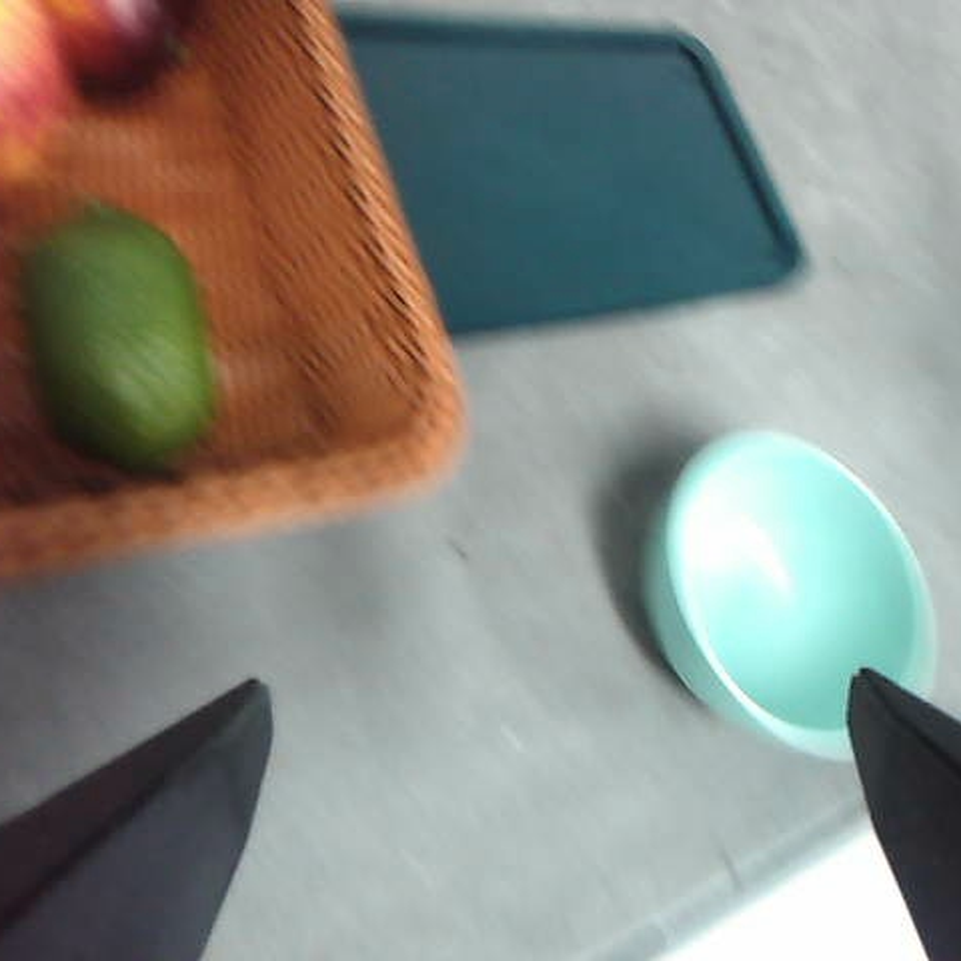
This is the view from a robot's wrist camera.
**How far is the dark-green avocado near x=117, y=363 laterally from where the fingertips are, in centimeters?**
left: 12.6 centimeters

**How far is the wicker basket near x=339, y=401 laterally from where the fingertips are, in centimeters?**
left: 8.3 centimeters

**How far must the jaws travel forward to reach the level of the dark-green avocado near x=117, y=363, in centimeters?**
14.7 centimeters

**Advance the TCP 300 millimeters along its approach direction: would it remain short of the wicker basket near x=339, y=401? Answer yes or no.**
no

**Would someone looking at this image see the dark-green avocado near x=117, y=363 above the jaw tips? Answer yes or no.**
yes

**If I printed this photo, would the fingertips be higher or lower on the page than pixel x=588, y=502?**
lower

